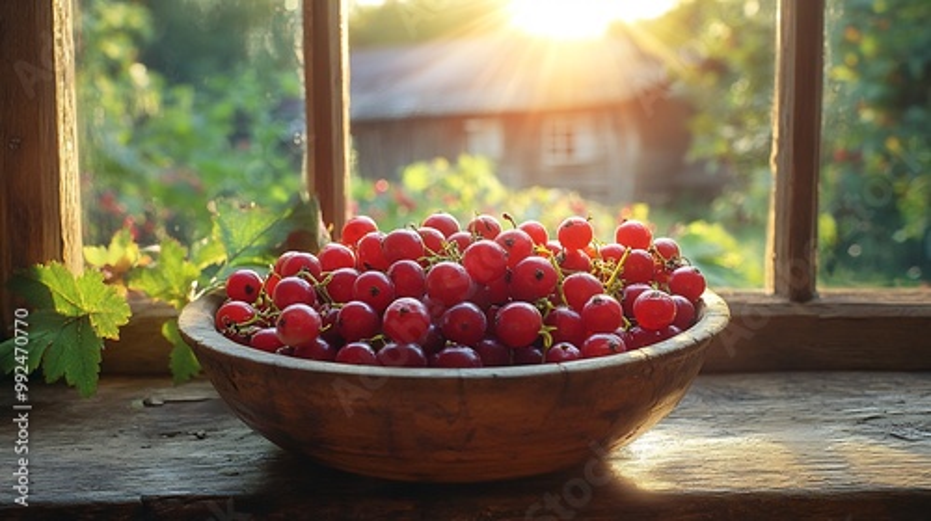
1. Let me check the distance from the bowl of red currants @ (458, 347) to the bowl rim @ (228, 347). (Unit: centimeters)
Best guess: 7.5 centimeters.
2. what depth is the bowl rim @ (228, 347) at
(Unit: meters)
Close to 0.464 meters.
